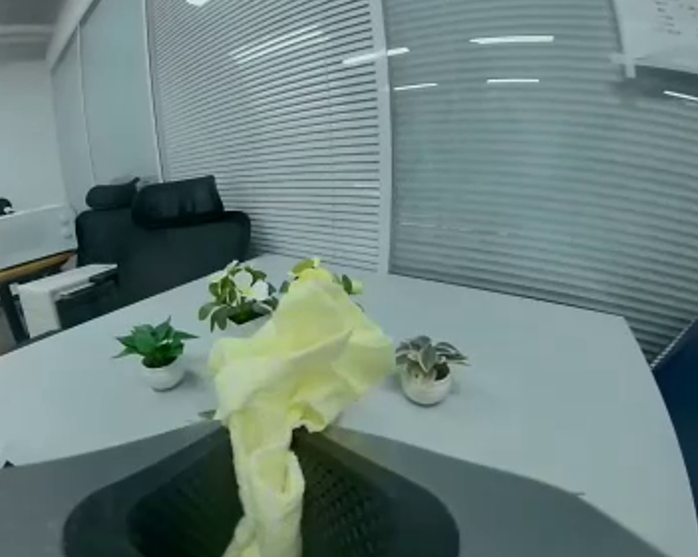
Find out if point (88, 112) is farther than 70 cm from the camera Yes
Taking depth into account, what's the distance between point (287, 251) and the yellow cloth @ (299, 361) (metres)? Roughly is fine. 0.94 m
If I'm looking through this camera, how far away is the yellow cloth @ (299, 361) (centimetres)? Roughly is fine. 10 cm
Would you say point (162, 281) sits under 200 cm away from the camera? Yes
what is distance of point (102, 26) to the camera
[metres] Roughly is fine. 1.11 m
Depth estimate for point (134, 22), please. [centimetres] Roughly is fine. 99 cm
